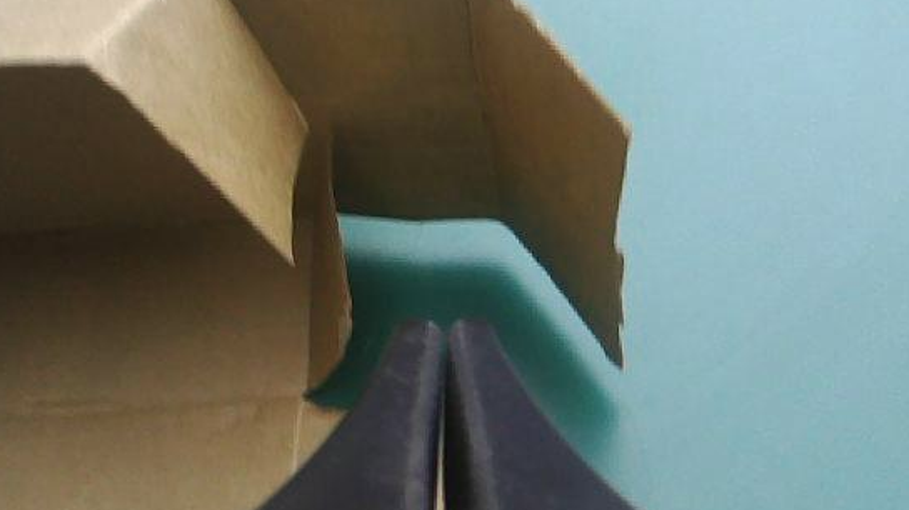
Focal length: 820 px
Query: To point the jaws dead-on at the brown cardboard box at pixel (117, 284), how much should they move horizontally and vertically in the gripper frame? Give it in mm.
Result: left 166 millimeters; down 138 millimeters
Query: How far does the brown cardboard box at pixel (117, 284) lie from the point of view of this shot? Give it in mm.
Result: ~431 millimeters
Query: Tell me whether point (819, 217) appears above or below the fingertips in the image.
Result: above
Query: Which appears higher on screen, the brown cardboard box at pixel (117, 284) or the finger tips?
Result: the brown cardboard box at pixel (117, 284)
